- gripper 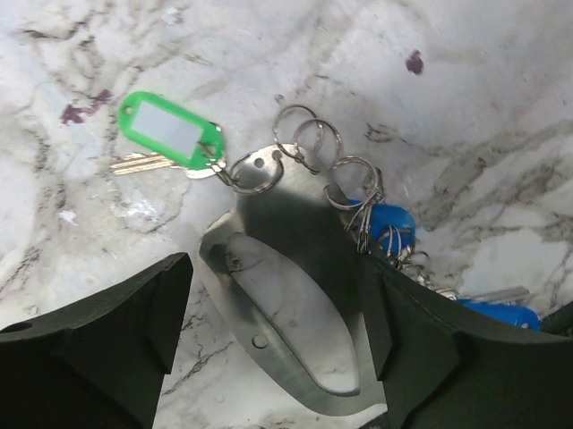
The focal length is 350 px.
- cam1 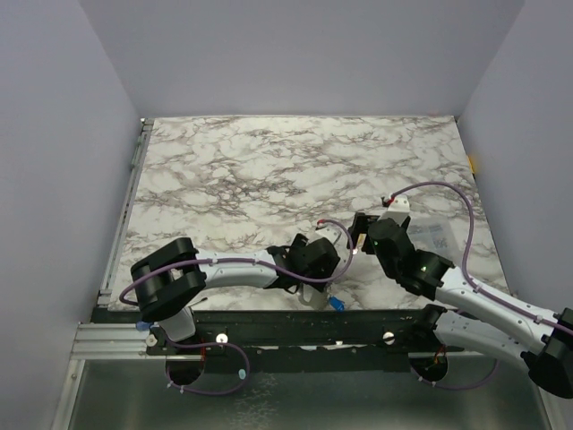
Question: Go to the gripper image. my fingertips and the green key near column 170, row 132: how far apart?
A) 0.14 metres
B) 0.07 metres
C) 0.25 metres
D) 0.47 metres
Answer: B

